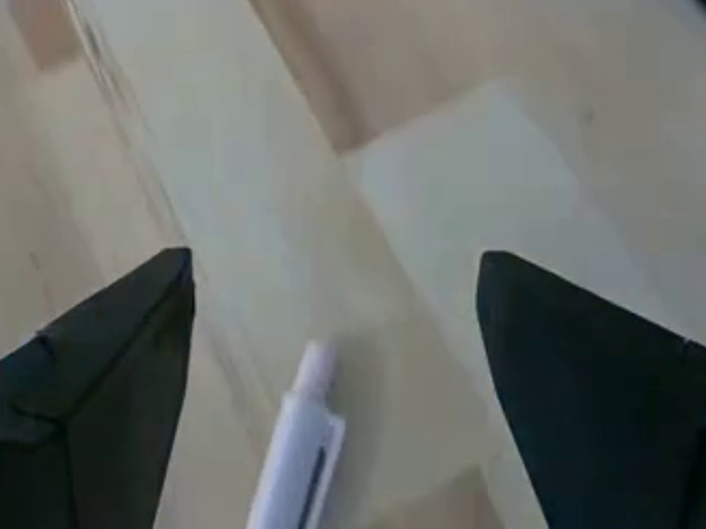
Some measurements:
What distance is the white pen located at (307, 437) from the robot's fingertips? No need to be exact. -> About 4 centimeters.
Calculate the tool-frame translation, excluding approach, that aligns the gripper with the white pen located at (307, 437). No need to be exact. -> Left 1 centimeter, down 4 centimeters.
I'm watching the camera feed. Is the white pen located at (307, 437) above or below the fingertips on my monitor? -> In the image, the white pen located at (307, 437) is below the fingertips.
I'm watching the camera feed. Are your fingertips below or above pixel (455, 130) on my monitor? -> In the image, the fingertips are below pixel (455, 130).
